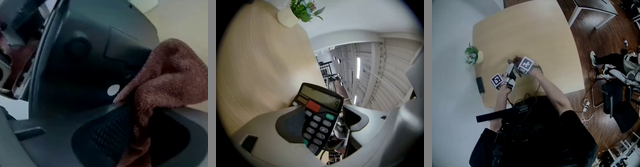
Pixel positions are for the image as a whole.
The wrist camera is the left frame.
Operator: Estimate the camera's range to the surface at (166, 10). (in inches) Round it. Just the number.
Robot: 11
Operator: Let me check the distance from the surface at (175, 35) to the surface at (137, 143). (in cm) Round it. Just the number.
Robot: 23
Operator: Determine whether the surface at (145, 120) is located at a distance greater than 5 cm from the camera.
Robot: Yes.
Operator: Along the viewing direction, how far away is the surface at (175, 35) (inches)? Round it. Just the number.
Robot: 7
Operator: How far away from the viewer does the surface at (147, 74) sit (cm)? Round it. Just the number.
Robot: 10
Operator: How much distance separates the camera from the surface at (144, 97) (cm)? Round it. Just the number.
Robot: 9
